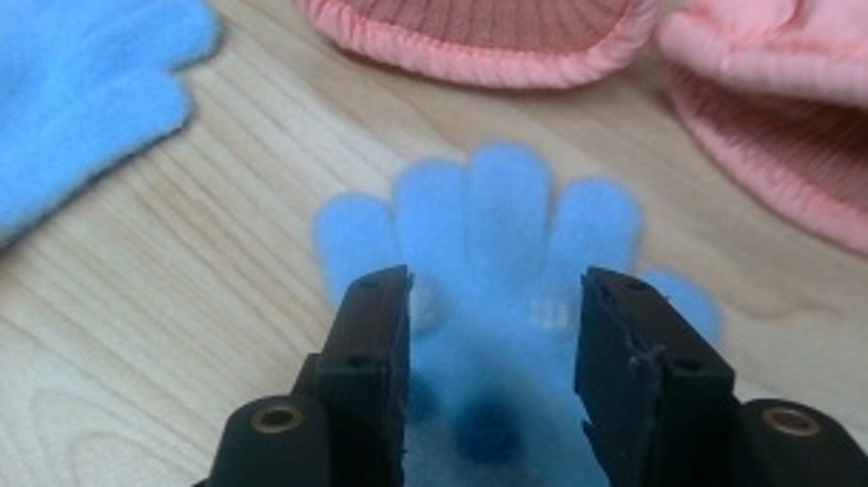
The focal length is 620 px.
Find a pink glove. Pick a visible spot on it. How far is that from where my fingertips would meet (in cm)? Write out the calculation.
Where the fingertips would meet: pixel (482, 340), depth ≈ 11.2 cm
Pink glove: pixel (488, 18), depth ≈ 15.0 cm
Forward = object depth - fingertip depth = 15.0 - 11.2 = 3.8 cm
Right of the fingertips ≈ 0.4 cm
Down from the fingertips ≈ -7.5 cm
Total distance = sqrt(forward^2 + right^2 + down^2) = sqrt(3.8^2 + 0.4^2 + (-7.5)^2) = 8.4 cm
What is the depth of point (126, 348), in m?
0.141
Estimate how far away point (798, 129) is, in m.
0.141
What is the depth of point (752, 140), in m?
0.146
